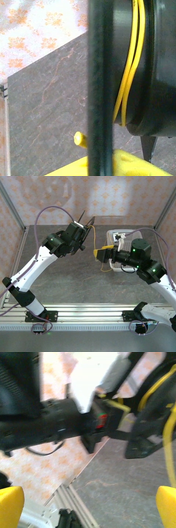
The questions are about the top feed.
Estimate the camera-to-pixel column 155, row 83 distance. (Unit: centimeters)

9.1

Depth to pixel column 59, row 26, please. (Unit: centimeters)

56.5

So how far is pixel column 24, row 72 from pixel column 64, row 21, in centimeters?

24.3

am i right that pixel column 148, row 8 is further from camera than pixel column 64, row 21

no

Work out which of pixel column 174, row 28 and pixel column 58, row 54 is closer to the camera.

pixel column 174, row 28

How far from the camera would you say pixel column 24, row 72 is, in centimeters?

67.8

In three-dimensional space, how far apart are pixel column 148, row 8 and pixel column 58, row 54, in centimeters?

55.2

